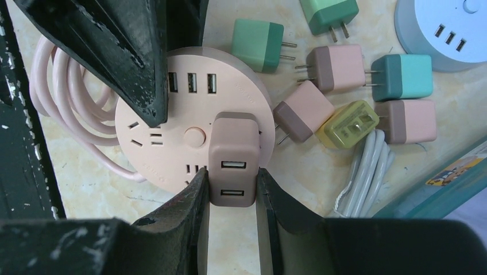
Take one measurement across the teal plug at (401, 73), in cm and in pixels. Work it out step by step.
Real size: about 4.1 cm
Edge pixels: (399, 54), (404, 98)
Size in pixels = sqrt((404 - 399)^2 + (98 - 54)^2) = 44 px
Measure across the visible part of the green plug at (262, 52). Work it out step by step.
Real size: about 4.4 cm
Edge pixels: (260, 71), (267, 21)
Size in pixels = sqrt((267 - 260)^2 + (71 - 21)^2) = 50 px
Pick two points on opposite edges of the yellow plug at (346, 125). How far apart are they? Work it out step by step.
Real size: about 5.2 cm
Edge pixels: (323, 145), (370, 106)
Size in pixels = sqrt((370 - 323)^2 + (145 - 106)^2) = 61 px
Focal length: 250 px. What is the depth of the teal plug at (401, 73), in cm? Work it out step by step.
Distance = focal length * real size / size in pixels = 250 * 4.1 / 44 = 23.3 cm
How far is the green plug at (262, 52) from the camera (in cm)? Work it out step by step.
Distance = focal length * real size / size in pixels = 250 * 4.4 / 50 = 22.0 cm
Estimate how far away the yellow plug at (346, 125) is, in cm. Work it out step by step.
Distance = focal length * real size / size in pixels = 250 * 5.2 / 61 = 21.3 cm
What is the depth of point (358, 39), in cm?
25.3
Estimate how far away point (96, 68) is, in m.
0.13
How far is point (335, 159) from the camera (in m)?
0.25
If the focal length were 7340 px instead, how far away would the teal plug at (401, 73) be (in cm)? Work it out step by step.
Distance = focal length * real size / size in pixels = 7340 * 4.1 / 44 = 684.0 cm
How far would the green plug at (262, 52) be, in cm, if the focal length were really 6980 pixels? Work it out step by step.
Distance = focal length * real size / size in pixels = 6980 * 4.4 / 50 = 614.2 cm
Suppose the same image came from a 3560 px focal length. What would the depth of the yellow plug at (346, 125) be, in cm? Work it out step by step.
Distance = focal length * real size / size in pixels = 3560 * 5.2 / 61 = 303.5 cm
